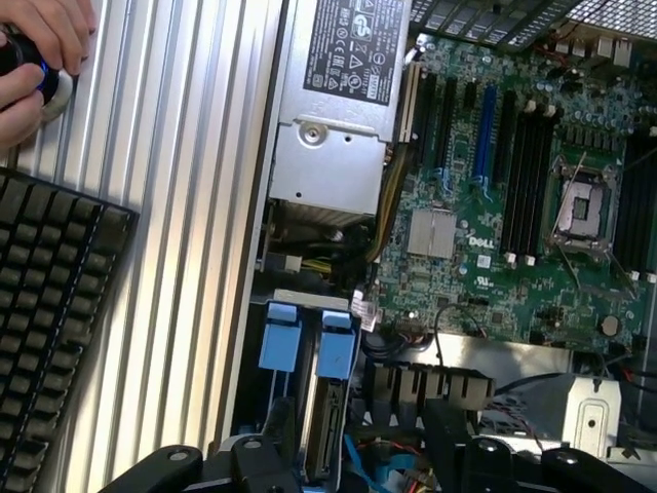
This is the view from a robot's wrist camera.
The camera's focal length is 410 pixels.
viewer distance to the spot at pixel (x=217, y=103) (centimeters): 38.5
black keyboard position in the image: (x=51, y=307)
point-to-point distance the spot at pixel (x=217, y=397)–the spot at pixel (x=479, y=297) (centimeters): 27.0
